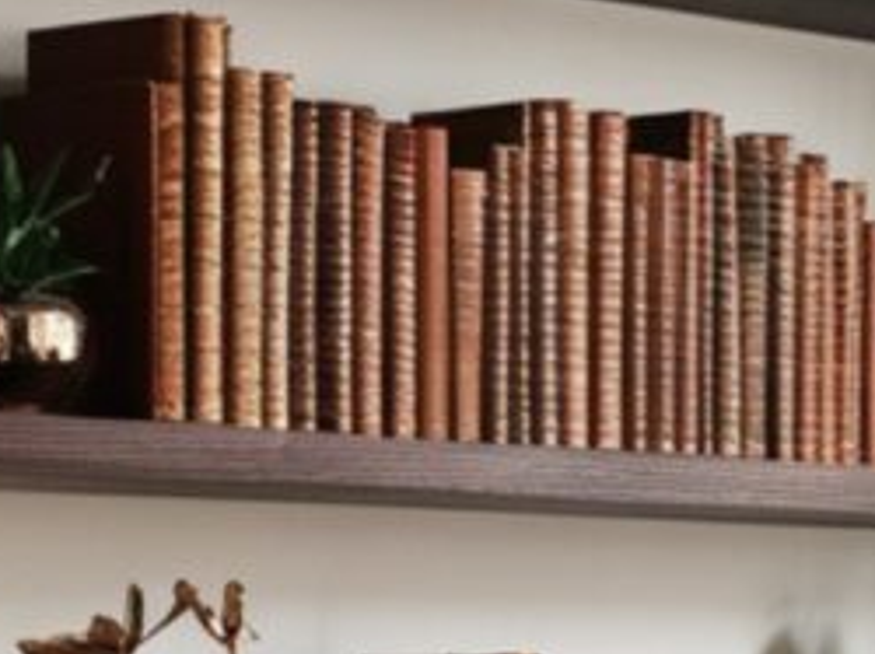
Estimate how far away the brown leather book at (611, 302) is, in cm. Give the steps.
Edge pixels: (609, 113), (609, 452)
Real size ~ 29.6 cm
Apparent size = 452 - 113 = 339 px
Focal length ~ 3980 px
Depth = focal length * real size / apparent size = 3980 * 29.6 / 339 = 347.5 cm
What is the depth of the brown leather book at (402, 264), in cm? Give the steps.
Edge pixels: (400, 126), (400, 438)
Real size ~ 25.7 cm
Apparent size = 438 - 126 = 312 px
Depth = focal length * real size / apparent size = 3980 * 25.7 / 312 = 327.8 cm
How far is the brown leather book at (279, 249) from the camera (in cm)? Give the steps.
Edge pixels: (277, 73), (277, 428)
Real size ~ 28.4 cm
Apparent size = 428 - 73 = 355 px
Depth = focal length * real size / apparent size = 3980 * 28.4 / 355 = 318.4 cm
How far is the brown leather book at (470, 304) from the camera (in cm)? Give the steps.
Edge pixels: (468, 169), (468, 443)
Real size ~ 23.0 cm
Apparent size = 443 - 169 = 274 px
Depth = focal length * real size / apparent size = 3980 * 23.0 / 274 = 334.1 cm
